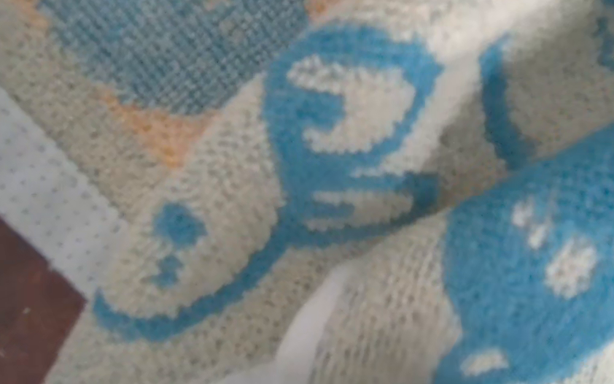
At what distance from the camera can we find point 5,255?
3.67 inches

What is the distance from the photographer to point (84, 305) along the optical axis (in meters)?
0.096

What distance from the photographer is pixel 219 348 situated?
0.089 meters

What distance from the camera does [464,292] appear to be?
77 millimetres

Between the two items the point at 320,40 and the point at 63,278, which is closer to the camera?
the point at 320,40

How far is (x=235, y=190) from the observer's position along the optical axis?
0.083 meters

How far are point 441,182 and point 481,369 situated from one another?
31 mm

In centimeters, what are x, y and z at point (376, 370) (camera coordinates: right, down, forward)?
(1.2, 2.7, 8.1)

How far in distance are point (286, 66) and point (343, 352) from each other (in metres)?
0.044

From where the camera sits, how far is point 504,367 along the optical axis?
0.263 ft

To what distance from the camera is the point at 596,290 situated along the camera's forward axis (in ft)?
0.242

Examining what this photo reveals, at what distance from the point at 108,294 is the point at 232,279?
2.1 centimetres

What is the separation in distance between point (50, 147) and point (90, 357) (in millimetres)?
34

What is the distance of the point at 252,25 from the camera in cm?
8.6

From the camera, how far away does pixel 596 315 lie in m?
0.075

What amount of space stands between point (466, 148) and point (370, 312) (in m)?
0.034

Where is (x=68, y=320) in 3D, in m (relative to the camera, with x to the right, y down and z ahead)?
(-0.043, 0.022, 0.097)

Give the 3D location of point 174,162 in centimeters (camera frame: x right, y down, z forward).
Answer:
(-2.3, -0.5, 9.1)

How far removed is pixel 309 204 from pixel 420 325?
0.026 metres
